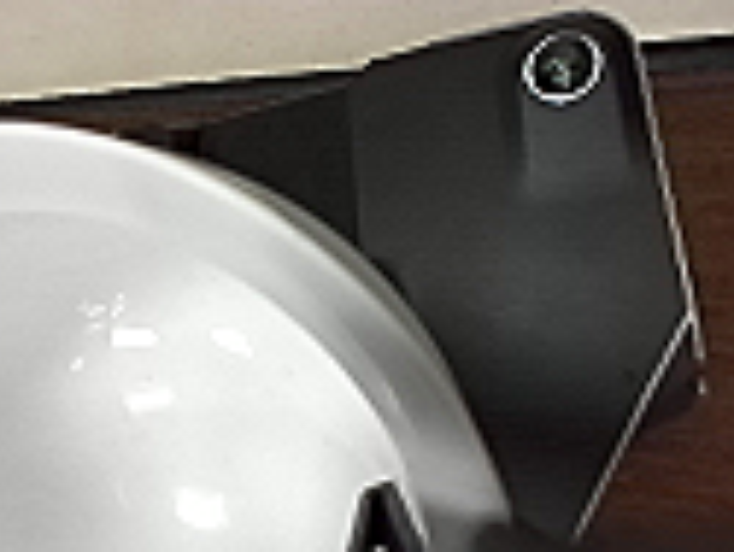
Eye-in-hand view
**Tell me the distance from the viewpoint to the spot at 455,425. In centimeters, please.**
Approximately 11.8 cm.

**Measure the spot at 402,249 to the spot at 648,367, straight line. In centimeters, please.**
Estimated: 19.1 cm.

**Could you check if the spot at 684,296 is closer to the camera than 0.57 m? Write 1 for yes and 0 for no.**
1

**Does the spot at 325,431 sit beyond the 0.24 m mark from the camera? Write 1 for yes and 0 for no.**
0

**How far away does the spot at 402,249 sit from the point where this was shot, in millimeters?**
Its depth is about 428 mm.

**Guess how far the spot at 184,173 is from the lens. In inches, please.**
Its depth is about 4.2 in.

